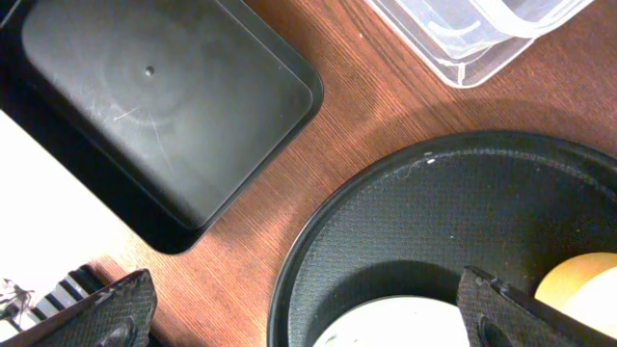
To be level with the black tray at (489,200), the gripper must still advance 157 millimeters.
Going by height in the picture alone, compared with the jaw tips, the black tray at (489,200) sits higher.
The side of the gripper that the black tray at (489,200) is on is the right.
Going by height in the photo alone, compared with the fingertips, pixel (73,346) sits lower.
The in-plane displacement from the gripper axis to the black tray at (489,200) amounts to 153 millimeters right and 64 millimeters down.
